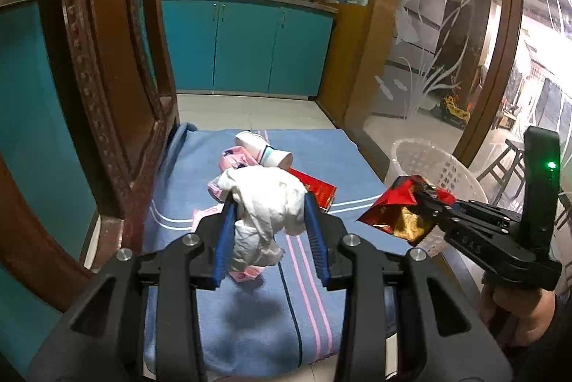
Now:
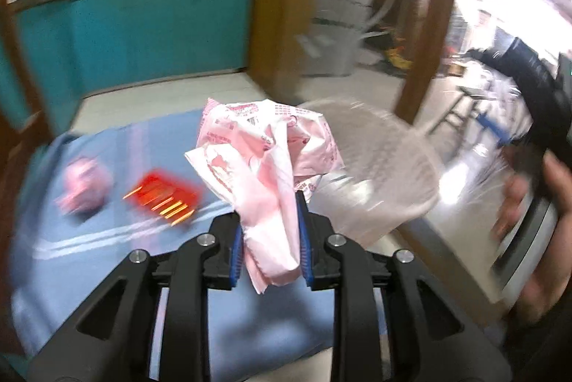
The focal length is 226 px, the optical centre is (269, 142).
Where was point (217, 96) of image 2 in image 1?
[292, 120]
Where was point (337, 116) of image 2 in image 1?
[416, 152]
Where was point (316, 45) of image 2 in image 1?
[389, 86]
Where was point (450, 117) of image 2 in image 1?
[495, 169]
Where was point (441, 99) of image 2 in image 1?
[490, 150]
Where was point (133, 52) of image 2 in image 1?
[215, 62]
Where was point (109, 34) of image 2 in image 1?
[194, 40]
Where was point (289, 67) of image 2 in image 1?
[362, 103]
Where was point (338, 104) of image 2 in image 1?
[418, 143]
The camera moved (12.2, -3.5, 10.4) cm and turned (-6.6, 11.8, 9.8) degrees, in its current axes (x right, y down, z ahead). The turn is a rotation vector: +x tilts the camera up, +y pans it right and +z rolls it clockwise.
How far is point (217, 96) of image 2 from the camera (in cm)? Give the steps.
Same point in image 1: (292, 120)
Lens distortion: small
With the camera's turn undone = (292, 120) rotated by (6.6, -11.8, -9.8) degrees = (239, 94)
Shift in x = 239 - 217 = 22 px
Pixels from centre = 239 - 269 = -30 px
Depth = (focal length * move right - pixels from centre * move ahead) / shift = (226 * 12.2 - (-30) * 10.4) / 22 = (2757.2 - (-312)) / 22 = 3069.2 / 22 = 139.5 cm
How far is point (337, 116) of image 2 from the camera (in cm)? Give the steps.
Same point in image 1: (416, 152)
Lens distortion: too large to triangulate
Estimated depth ~ 44.9 cm
